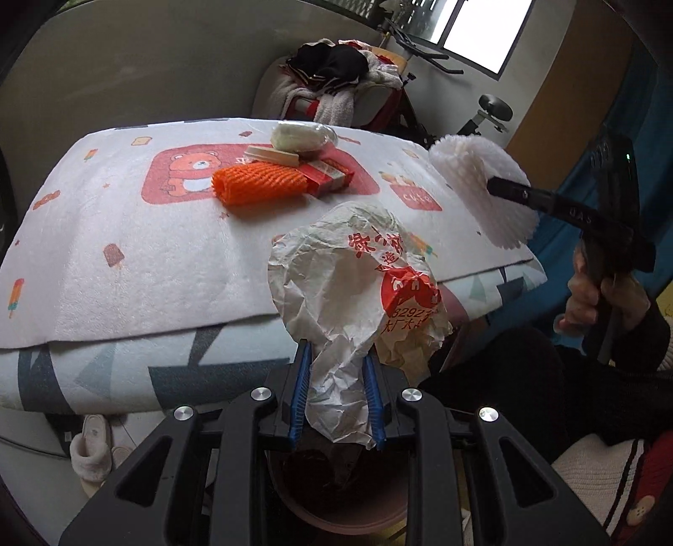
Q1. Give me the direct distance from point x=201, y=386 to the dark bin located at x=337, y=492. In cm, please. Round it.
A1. 41 cm

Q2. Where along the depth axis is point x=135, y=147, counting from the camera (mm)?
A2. 328 mm

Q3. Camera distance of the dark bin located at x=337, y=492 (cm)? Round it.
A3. 38 cm

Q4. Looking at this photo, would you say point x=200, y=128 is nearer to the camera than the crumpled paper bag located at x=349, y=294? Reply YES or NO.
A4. NO

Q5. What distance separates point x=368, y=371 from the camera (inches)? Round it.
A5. 4 in

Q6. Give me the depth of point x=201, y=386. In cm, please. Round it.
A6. 17 cm

